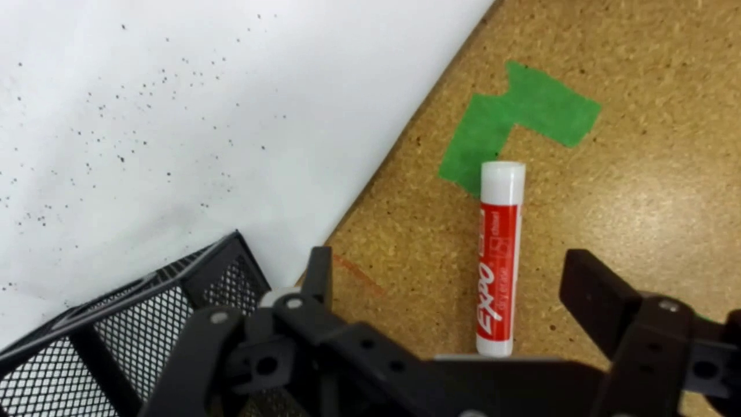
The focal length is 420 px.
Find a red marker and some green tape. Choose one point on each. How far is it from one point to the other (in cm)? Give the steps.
Red marker: pixel (499, 260), depth ≈ 18.2 cm
Green tape: pixel (553, 107), depth ≈ 18.1 cm
Difference across the image ≈ 7.0 cm
Depth difference = 18.2 − 18.1 = 0.1 cm
Distance = √(difference across the image² + depth difference²) = √(7.0² + 0.1²) = 7.0 cm
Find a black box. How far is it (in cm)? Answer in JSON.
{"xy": [124, 303], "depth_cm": 15.9}
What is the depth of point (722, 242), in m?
0.194
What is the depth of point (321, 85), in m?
0.179
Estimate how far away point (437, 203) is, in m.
0.193
